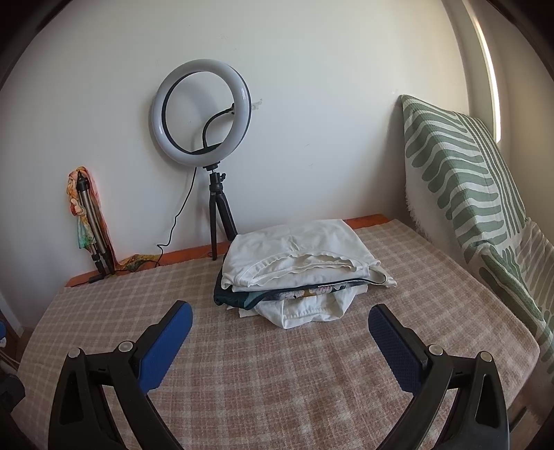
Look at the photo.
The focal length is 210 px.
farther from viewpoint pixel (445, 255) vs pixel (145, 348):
Pixel (445, 255).
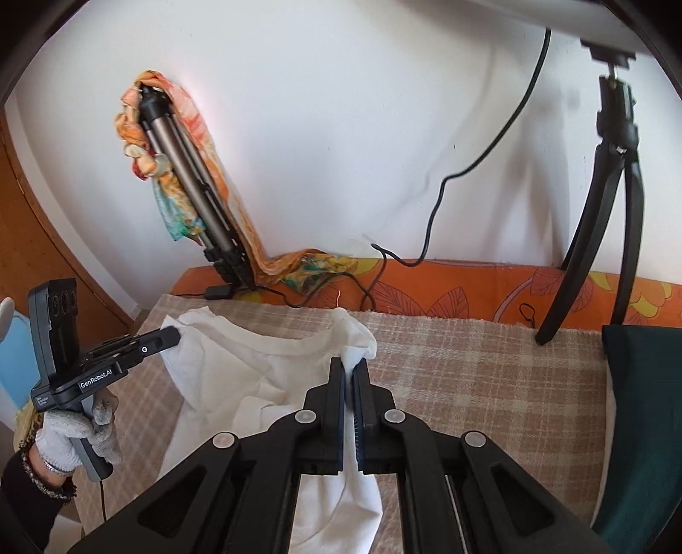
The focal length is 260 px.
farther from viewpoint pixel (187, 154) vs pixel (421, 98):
Pixel (187, 154).
